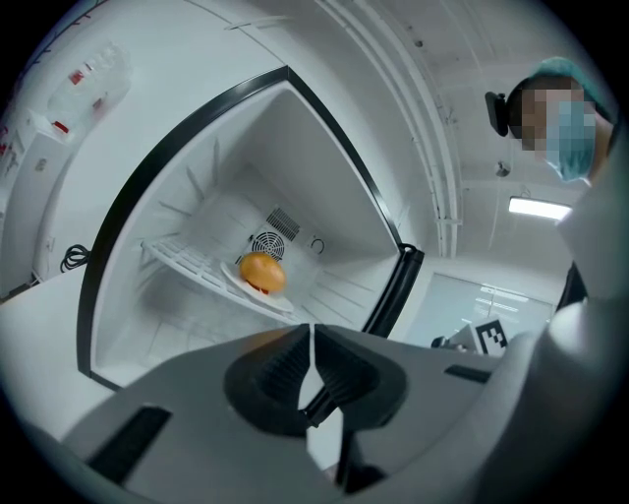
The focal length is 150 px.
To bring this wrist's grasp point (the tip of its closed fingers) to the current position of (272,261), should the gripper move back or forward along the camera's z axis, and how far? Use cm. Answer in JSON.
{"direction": "forward", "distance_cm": 14.3}

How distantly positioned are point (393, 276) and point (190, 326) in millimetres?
466

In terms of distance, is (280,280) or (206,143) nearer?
(206,143)

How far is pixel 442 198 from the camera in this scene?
1498 mm

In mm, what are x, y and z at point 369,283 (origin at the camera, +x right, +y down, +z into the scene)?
(124, 70, 320)

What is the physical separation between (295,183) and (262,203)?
0.092 meters

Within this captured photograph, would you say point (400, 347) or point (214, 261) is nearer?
point (400, 347)

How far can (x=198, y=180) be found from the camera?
0.145 metres

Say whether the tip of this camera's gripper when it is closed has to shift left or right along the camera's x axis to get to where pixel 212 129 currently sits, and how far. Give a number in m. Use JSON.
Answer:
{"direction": "left", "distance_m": 0.096}

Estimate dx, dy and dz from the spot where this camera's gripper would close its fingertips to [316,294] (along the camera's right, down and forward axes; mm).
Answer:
(0, 65, 291)

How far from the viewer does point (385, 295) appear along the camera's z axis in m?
0.294

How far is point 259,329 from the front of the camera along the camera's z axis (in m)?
0.367

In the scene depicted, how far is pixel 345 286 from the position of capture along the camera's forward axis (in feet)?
1.173

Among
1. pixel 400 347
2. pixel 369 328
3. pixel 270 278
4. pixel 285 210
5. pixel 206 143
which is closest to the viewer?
pixel 400 347

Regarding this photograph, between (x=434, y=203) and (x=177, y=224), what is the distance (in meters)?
2.412

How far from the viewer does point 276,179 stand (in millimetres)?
309

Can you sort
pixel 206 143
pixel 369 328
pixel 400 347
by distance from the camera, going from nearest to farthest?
pixel 400 347, pixel 206 143, pixel 369 328

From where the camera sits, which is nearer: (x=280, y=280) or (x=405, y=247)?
(x=280, y=280)

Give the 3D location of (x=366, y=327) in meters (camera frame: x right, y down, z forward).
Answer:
(0.108, 0.157, 0.281)

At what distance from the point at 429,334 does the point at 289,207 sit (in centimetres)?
289.8

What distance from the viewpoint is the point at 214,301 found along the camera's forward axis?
29.4 cm

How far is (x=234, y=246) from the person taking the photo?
30.6 cm

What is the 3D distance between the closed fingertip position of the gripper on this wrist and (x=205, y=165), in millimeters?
203

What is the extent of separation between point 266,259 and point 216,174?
16.1cm

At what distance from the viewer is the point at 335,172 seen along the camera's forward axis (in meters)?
0.213

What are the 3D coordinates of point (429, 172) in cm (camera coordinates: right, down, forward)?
(133.6, -91.6, 133.4)

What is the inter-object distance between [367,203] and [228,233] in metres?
0.284
